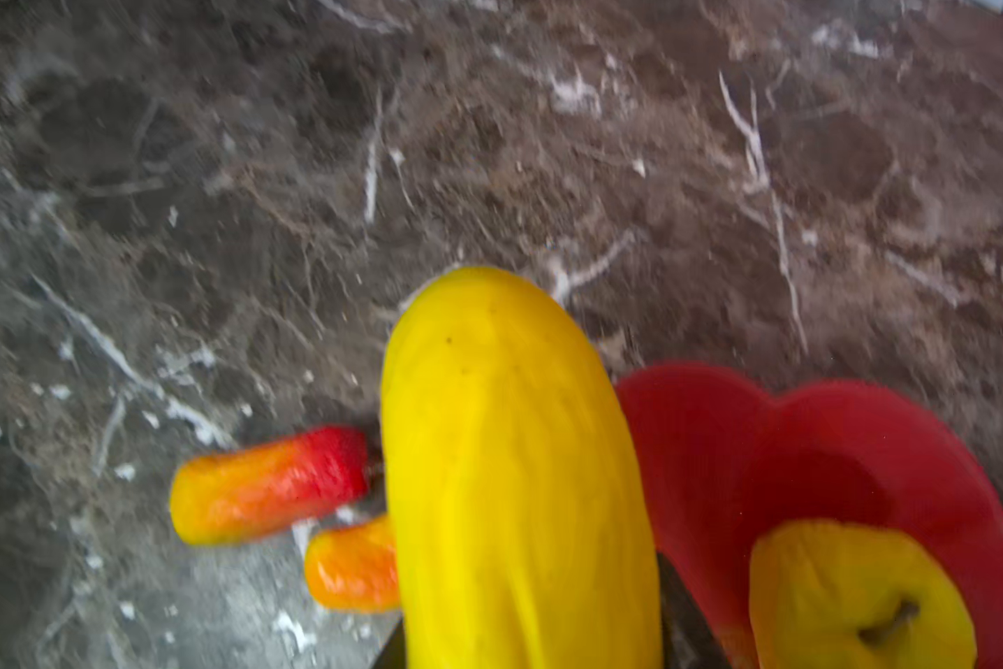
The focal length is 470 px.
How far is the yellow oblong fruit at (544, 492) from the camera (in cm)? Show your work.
Physical size: about 4.1 cm
Opposite edges: (389, 509), (640, 482)
Size in pixels = sqrt((640 - 389)^2 + (509 - 482)^2) = 252 px
Depth = focal length * physical size / size in pixels = 470 * 4.1 / 252 = 7.6 cm
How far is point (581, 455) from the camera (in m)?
0.075
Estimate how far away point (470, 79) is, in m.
0.295
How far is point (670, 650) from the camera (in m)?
0.072
